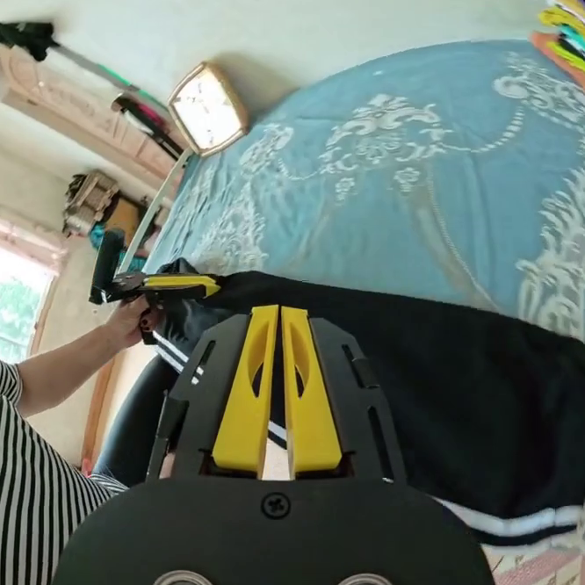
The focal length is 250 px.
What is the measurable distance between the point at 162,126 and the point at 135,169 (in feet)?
3.552

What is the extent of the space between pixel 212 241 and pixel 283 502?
2.578 feet

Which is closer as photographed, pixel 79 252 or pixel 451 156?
pixel 451 156

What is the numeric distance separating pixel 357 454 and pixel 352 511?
0.019 m

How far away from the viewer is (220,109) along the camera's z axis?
976 millimetres

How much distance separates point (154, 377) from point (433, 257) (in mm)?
669

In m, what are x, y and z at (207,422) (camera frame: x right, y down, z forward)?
(-0.024, 0.037, 0.062)

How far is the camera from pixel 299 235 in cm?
50.8

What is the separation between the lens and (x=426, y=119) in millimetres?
421

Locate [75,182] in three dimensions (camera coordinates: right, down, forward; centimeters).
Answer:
(-227.7, -125.2, 186.6)

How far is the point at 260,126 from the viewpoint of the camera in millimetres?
944

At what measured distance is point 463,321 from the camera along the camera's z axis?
0.785 ft

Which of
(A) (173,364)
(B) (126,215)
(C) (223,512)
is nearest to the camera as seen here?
(C) (223,512)

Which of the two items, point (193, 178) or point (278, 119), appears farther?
point (193, 178)

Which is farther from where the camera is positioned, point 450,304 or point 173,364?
point 173,364

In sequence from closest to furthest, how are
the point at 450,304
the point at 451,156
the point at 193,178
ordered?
the point at 450,304 → the point at 451,156 → the point at 193,178

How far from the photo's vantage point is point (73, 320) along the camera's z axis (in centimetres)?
256.8

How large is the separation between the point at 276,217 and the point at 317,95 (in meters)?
0.592

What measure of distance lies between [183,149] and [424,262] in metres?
1.585

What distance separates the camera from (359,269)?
38.5 centimetres

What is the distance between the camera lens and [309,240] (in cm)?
48.4

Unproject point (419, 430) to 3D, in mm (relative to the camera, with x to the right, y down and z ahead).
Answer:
(138, 143, 218)

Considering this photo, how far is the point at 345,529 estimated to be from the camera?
0.036 metres
